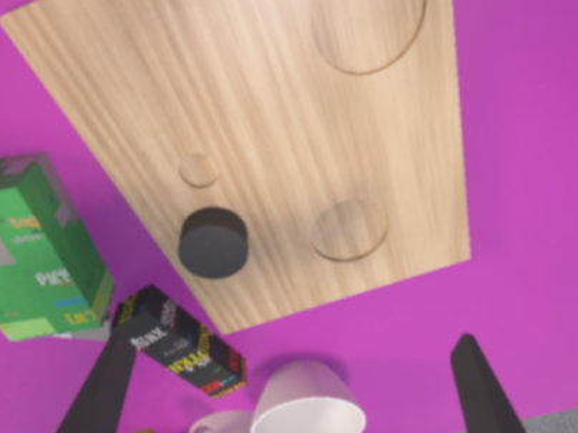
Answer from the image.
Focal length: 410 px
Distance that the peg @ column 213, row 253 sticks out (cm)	1.6
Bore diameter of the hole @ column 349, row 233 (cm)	4.3
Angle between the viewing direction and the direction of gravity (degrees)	35
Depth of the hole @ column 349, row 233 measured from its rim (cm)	0.4
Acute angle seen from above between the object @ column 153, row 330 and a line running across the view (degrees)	58
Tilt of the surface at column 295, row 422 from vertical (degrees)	25
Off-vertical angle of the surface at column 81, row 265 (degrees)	0
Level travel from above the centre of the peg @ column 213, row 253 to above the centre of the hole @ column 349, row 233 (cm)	7.2
